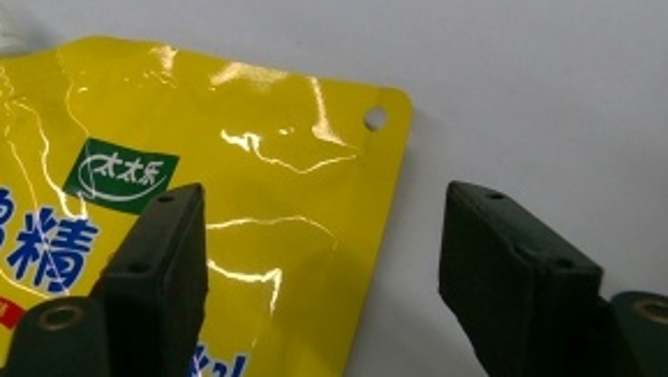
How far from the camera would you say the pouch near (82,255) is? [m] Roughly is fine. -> Looks like 0.13 meters.
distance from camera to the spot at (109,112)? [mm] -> The spot at (109,112) sits about 146 millimeters away.
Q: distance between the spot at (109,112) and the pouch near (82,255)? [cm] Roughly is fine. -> ~4 centimeters
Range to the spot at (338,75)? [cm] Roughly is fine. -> It's roughly 16 centimeters from the lens.
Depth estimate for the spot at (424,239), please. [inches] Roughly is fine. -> Maybe 6 inches.
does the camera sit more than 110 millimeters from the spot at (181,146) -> yep
